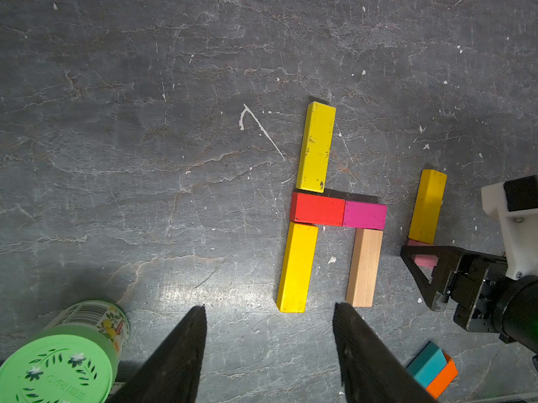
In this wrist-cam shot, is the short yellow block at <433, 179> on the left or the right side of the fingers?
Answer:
right
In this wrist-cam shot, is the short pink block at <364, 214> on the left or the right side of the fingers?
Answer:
right
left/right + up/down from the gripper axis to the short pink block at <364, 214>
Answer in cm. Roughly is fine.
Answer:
11 cm right, then 5 cm down
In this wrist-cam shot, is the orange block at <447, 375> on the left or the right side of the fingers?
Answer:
right
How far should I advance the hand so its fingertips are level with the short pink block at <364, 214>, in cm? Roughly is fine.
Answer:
16 cm
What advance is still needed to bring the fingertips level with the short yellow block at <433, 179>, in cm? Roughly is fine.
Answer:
21 cm
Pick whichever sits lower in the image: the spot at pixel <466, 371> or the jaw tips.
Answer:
the spot at pixel <466, 371>
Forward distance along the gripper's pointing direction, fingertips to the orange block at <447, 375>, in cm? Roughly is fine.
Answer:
11 cm
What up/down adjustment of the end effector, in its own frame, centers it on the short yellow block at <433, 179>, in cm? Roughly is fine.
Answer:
3 cm down
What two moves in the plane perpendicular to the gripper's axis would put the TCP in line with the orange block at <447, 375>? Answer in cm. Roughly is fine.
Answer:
25 cm right, then 27 cm down
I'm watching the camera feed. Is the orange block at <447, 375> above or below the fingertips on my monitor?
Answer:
below
